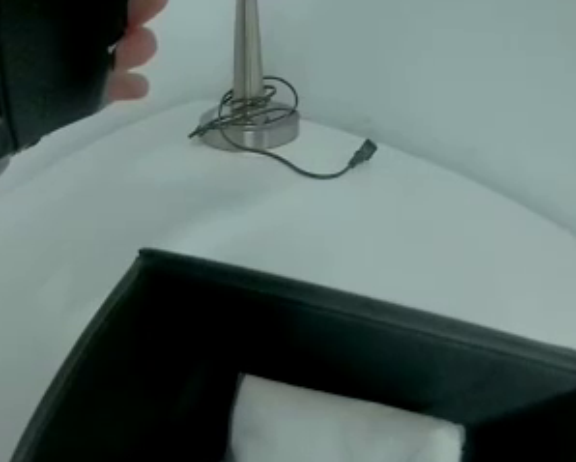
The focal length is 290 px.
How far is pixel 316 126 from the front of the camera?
0.50m

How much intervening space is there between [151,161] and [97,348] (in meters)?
0.37

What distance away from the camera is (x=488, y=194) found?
361 mm

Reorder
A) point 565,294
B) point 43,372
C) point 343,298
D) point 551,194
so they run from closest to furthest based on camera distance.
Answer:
point 343,298
point 43,372
point 565,294
point 551,194

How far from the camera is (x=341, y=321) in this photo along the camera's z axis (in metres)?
0.10

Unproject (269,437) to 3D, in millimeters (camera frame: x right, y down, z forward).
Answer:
(-8, 71, 85)

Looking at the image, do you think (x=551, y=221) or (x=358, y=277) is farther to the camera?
(x=551, y=221)

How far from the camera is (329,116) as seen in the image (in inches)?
20.88

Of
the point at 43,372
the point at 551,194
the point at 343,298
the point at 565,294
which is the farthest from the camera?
the point at 551,194

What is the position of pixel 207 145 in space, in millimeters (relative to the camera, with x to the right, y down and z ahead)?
(-118, -128, 446)

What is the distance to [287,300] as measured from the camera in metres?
0.10

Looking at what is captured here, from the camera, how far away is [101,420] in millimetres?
92

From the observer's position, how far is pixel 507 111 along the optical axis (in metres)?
0.33

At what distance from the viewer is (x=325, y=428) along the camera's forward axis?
85 mm

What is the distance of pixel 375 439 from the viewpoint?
0.263 ft

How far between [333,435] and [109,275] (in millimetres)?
249

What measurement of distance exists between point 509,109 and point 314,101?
1.037ft

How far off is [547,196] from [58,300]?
0.58 metres

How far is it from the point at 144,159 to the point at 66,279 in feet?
0.76

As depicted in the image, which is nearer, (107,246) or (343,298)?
(343,298)

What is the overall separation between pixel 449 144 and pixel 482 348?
1.320 ft

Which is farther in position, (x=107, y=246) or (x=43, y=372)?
(x=107, y=246)

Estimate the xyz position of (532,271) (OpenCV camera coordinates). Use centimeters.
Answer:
(25.7, 2.6, 25.1)
